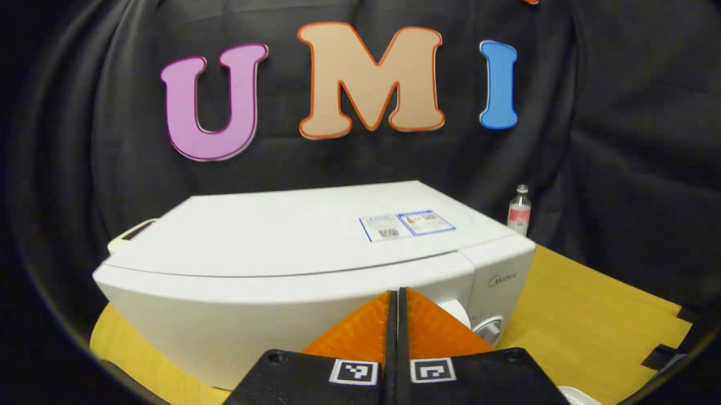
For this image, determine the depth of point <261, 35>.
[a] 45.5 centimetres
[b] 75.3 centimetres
a
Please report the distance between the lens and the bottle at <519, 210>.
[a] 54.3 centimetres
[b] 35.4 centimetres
a
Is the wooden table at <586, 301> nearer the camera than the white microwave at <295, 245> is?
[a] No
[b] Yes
a
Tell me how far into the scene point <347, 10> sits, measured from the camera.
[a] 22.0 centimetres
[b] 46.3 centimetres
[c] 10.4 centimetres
b
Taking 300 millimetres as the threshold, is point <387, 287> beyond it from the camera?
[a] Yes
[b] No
b
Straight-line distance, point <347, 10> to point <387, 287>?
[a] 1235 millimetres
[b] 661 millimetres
b
